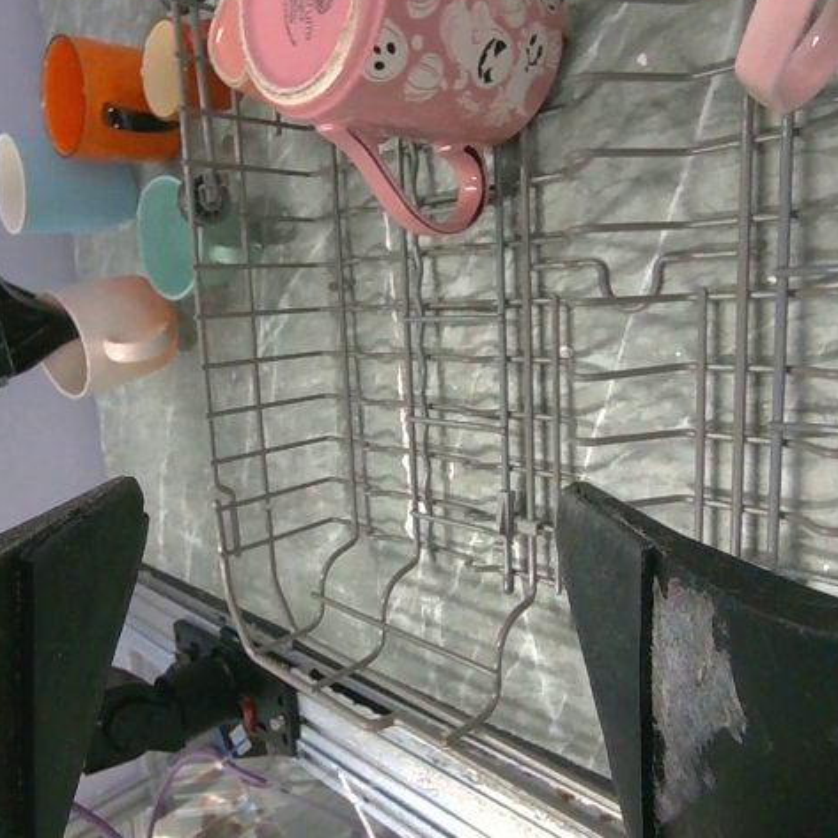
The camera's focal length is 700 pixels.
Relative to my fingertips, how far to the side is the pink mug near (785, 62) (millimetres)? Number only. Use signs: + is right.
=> 118
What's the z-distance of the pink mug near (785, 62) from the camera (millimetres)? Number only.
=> 193
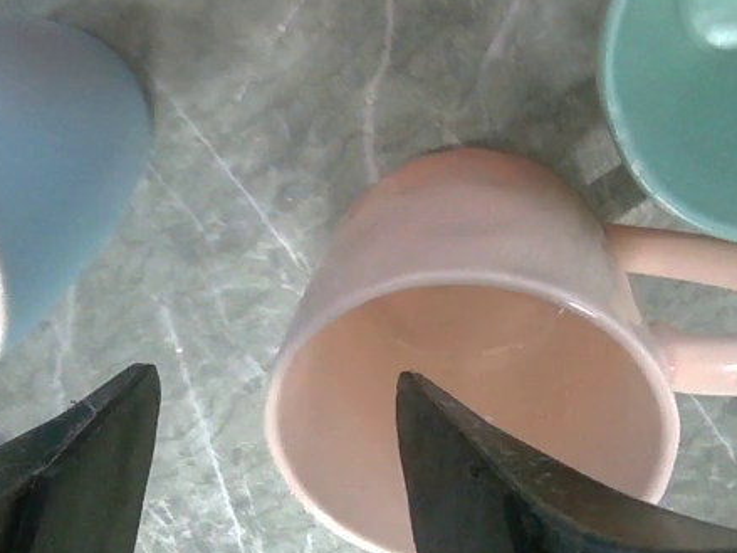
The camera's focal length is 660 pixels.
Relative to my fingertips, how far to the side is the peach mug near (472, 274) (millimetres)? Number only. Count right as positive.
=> 35
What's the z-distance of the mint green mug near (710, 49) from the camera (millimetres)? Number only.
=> 168
